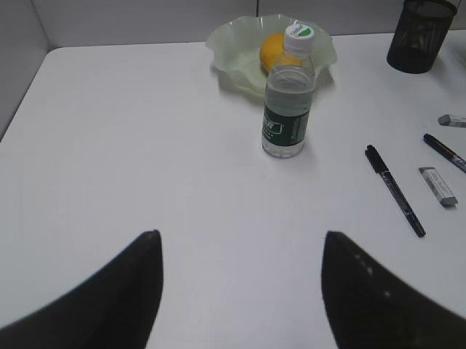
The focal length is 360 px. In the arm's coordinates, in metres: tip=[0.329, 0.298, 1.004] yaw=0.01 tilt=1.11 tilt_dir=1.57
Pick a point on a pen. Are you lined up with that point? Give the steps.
Pen: pixel (381, 169)
Going straight down, the gripper lands: below the picture
Error right in the picture ≈ 0.193 m
Error up in the picture ≈ 0.254 m
Picture right, in the arm's axes = (cos(yaw), sin(yaw)) = (cos(0.01), sin(0.01)) = (1.000, 0.010)
Picture up, in the arm's axes = (-sin(yaw), cos(yaw)) = (-0.010, 1.000)
Move = error right × picture right + error up × picture up = 0.193 × (1.000, 0.010) + 0.254 × (-0.010, 1.000) = (0.190, 0.256) m
Target = tip + move = (0.329, 0.298) + (0.190, 0.256) = (0.519, 0.554) m
Distance to move = √(0.190² + 0.256²) = 0.319 m
Lined up (within 0.02 m)? 0.319 ≥ 0.02, so no
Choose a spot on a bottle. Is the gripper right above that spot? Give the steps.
Bottle: pixel (290, 87)
Going straight down, the gripper lands: below the picture
Error right in the picture ≈ 0.062 m
Error up in the picture ≈ 0.272 m
Picture right, in the arm's axes = (cos(yaw), sin(yaw)) = (cos(0.01), sin(0.01)) = (1.000, 0.010)
Picture up, in the arm's axes = (-sin(yaw), cos(yaw)) = (-0.010, 1.000)
Move = error right × picture right + error up × picture up = 0.062 × (1.000, 0.010) + 0.272 × (-0.010, 1.000) = (0.059, 0.273) m
Target = tip + move = (0.329, 0.298) + (0.059, 0.273) = (0.388, 0.571) m
Distance to move = √(0.059² + 0.273²) = 0.279 m
Lined up (within 0.02 m)? 0.279 ≥ 0.02, so no
